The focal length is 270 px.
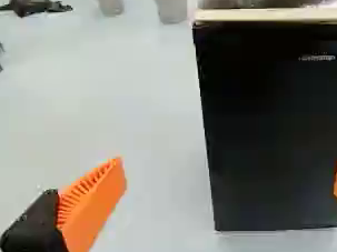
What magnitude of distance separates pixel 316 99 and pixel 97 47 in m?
1.992

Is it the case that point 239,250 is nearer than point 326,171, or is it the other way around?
point 326,171

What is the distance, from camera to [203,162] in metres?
1.227

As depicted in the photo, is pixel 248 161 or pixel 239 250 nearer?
pixel 248 161

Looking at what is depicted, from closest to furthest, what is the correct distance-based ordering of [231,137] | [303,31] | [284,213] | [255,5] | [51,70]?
1. [303,31]
2. [255,5]
3. [231,137]
4. [284,213]
5. [51,70]

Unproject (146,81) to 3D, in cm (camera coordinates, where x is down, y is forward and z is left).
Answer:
(-28.8, 178.3, 13.5)

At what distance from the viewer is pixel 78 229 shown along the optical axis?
0.142m

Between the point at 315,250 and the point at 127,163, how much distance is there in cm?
85.8

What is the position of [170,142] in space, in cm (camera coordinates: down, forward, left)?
(8.1, 135.1, -1.7)

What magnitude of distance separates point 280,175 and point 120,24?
2.198 metres

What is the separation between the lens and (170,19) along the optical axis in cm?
235.2

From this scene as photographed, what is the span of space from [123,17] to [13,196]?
190.1 cm

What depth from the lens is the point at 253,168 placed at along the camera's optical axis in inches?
28.24

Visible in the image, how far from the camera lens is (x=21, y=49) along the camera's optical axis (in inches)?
93.76

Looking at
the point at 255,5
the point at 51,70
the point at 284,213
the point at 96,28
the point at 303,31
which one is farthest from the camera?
the point at 96,28

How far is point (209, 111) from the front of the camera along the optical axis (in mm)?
601

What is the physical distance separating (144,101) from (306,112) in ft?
3.847

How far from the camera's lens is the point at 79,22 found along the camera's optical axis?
2.651 metres

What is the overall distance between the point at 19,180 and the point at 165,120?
681 mm

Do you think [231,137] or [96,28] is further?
[96,28]

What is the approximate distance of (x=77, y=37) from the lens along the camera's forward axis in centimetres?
241.5

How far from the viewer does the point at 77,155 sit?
1411 millimetres

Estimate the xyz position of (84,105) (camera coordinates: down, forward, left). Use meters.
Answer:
(-0.127, 1.696, 0.466)
